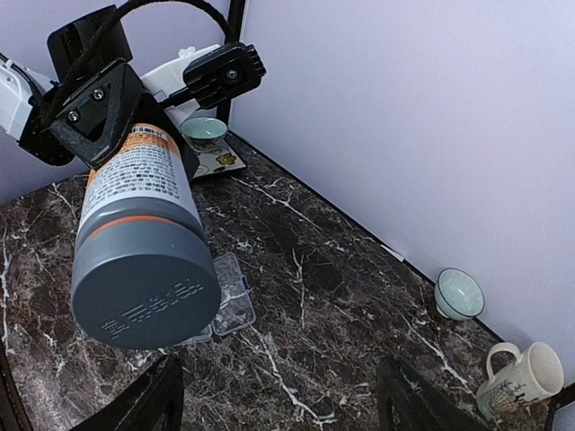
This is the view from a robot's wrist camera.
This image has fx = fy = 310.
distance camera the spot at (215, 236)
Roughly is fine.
57 cm.
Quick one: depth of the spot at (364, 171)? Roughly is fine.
64 cm.
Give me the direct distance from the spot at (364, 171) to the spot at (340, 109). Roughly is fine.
14 cm.
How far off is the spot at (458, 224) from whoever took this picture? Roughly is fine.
52 cm.
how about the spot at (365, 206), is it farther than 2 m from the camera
No.
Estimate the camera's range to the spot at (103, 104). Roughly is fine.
16 cm.
